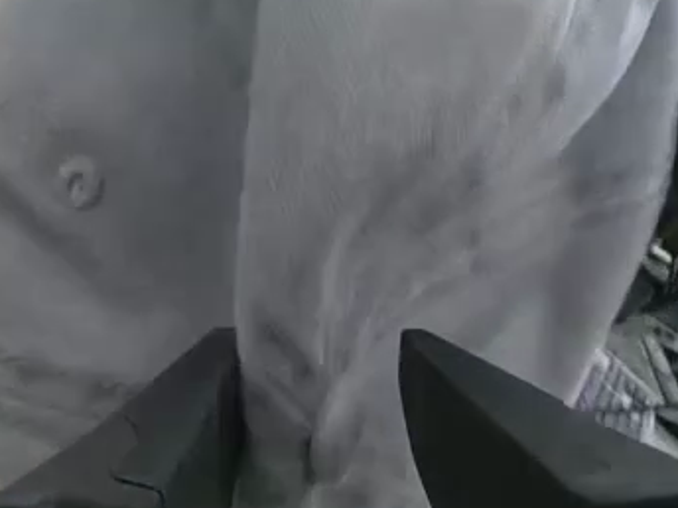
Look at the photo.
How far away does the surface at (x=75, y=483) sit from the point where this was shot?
About 5.7 cm from the camera.
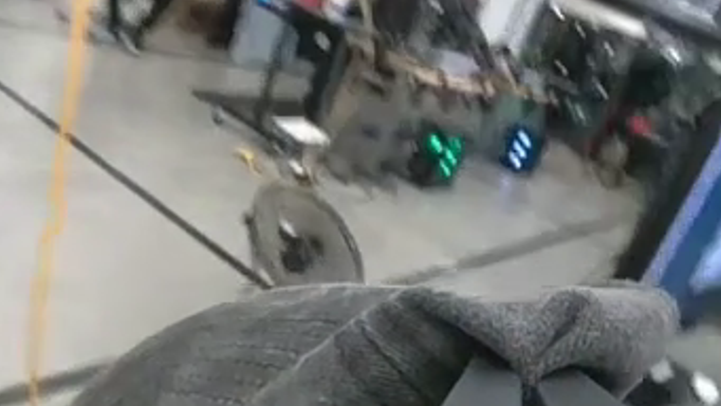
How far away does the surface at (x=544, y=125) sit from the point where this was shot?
About 598.5 cm from the camera.
